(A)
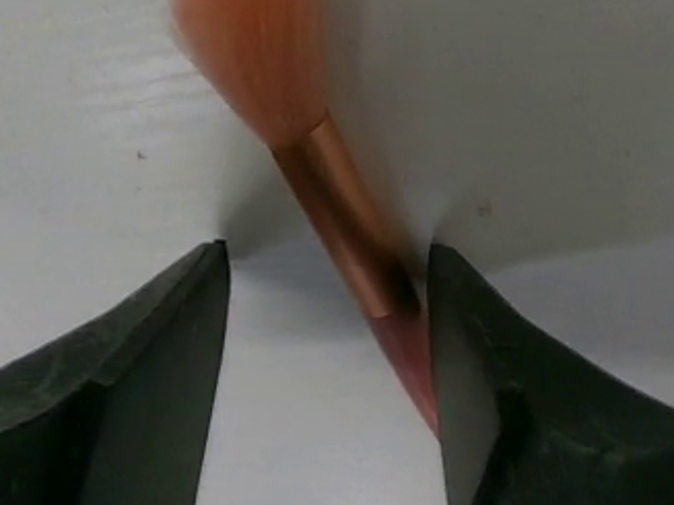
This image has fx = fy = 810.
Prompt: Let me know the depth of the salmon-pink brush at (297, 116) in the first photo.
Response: About 12.5 cm

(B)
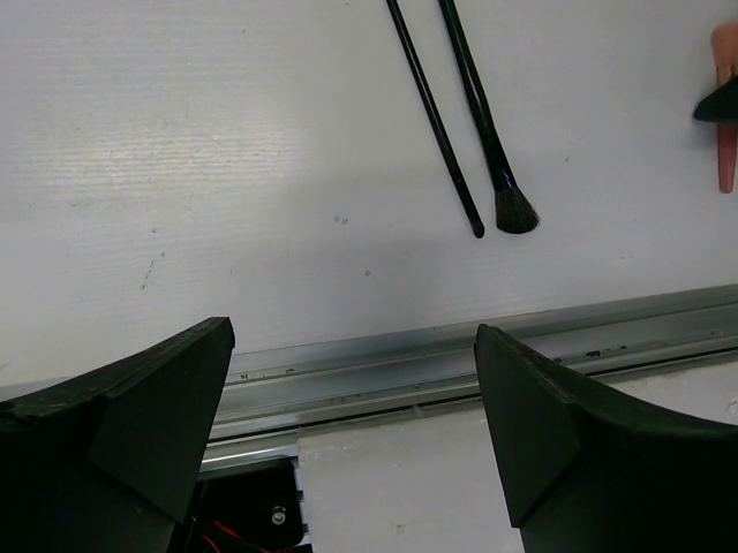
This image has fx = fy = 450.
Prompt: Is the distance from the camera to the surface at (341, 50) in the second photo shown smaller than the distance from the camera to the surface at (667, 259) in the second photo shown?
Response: Yes

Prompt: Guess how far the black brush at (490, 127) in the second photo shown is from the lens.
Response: About 29.4 cm

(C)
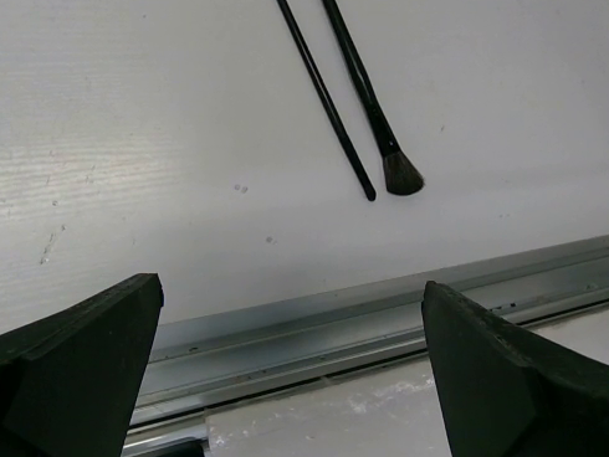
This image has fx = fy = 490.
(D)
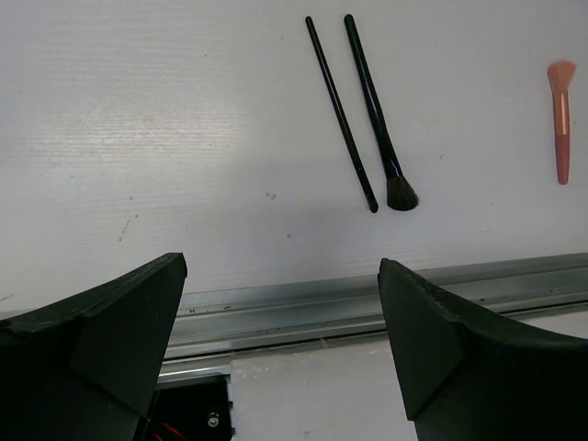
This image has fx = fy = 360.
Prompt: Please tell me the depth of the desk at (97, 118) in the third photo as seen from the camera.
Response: About 30.8 cm

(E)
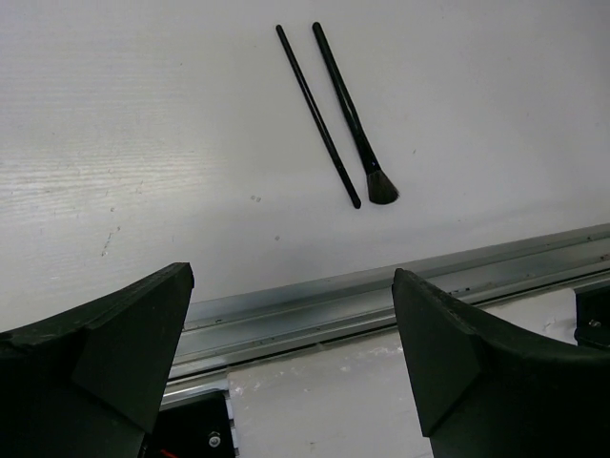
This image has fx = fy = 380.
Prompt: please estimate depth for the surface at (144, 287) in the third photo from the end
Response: About 13.7 cm

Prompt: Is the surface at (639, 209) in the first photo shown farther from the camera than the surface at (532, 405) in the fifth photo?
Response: Yes

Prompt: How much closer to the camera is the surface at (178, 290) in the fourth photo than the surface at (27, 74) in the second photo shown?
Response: 10.7 cm

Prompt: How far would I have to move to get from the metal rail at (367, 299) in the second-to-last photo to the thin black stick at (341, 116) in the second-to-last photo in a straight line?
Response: About 17.9 cm

